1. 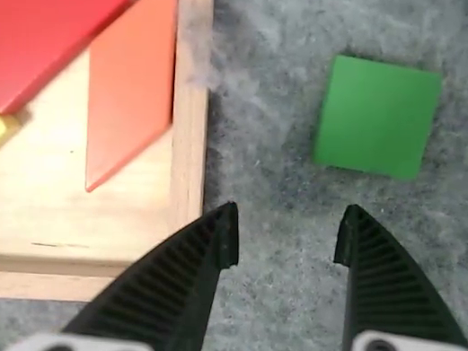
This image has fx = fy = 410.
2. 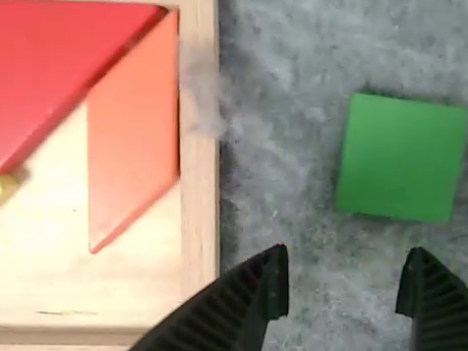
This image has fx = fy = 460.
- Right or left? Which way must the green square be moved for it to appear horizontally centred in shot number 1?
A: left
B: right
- A
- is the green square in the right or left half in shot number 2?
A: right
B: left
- A
